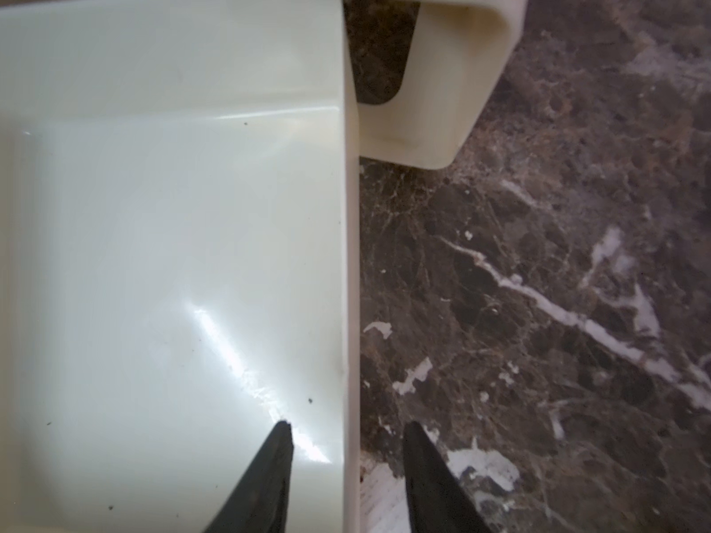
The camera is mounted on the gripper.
Operator: What's the distance from my viewpoint to the spot at [637, 453], in m? Return JSON.
Robot: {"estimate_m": 0.124}
Operator: What's the depth to the spot at [322, 309], in m? Return JSON.
Robot: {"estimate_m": 0.137}
Operator: Say which is more distant from the camera: the spot at [683, 411] or the spot at [82, 167]. Return JSON.
Robot: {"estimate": "spot at [82, 167]"}
Operator: Could you estimate how far the spot at [74, 506] is from the camera, in m? Return JSON.
Robot: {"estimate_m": 0.142}
Operator: What is the distance between the camera and the spot at [596, 191], in m? Return JSON.
Robot: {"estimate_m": 0.133}
Operator: How far back from the lens is the spot at [698, 380], in m? Return JSON.
Robot: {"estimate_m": 0.124}
